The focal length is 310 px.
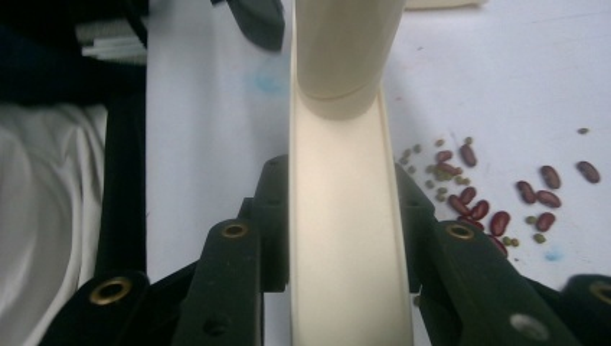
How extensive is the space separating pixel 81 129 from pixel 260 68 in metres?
0.164

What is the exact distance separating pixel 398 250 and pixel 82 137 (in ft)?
0.929

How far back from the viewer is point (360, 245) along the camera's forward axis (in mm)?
75

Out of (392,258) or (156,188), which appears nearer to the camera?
(392,258)

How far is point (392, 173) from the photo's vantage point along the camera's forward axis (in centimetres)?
8.5

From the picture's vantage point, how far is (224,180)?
19.7 centimetres

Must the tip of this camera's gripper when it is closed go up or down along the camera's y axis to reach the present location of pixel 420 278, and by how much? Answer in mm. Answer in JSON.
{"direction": "down", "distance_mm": 17}

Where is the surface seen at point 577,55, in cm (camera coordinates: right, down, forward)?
(23.3, -10.1, 26.5)

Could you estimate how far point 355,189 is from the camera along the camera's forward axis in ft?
0.270

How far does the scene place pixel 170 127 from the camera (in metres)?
0.216

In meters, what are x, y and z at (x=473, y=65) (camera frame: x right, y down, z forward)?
(0.139, -0.089, 0.255)

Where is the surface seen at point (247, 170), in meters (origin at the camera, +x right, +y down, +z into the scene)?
(-0.037, -0.002, 0.201)

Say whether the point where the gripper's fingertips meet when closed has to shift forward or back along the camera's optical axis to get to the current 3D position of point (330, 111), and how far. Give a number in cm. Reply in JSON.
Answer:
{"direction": "back", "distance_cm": 2.0}

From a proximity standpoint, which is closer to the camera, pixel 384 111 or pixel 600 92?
pixel 384 111

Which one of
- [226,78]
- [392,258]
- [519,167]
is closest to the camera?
[392,258]

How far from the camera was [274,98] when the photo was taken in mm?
231

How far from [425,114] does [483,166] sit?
5.3cm

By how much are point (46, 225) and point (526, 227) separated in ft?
0.996

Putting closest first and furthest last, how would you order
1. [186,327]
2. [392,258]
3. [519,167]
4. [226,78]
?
[186,327]
[392,258]
[519,167]
[226,78]

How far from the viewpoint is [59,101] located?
294mm

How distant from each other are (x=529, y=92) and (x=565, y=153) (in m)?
0.056

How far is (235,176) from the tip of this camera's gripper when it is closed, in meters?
0.101

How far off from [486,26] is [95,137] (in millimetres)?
357

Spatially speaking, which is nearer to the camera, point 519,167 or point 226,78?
point 519,167

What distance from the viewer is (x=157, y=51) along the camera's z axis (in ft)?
0.831

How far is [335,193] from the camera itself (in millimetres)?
82

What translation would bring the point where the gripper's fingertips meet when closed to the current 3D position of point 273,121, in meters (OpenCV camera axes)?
(-0.031, -0.045, 0.108)
